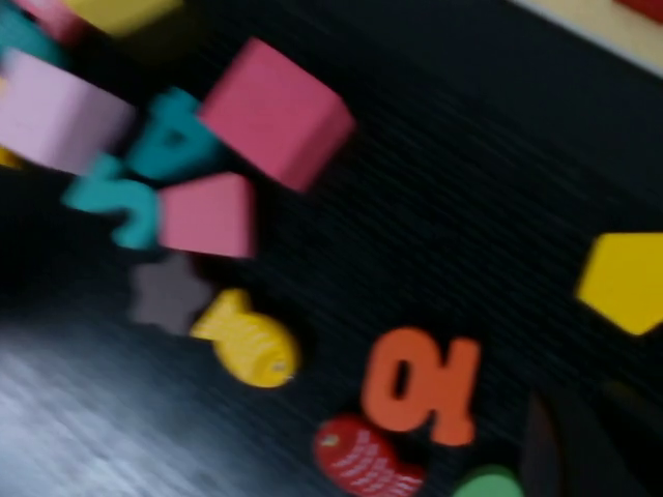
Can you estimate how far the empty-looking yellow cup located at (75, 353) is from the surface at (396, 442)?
not in this picture
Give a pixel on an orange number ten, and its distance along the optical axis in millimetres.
(424, 384), 249 millimeters
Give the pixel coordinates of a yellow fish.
(247, 340)
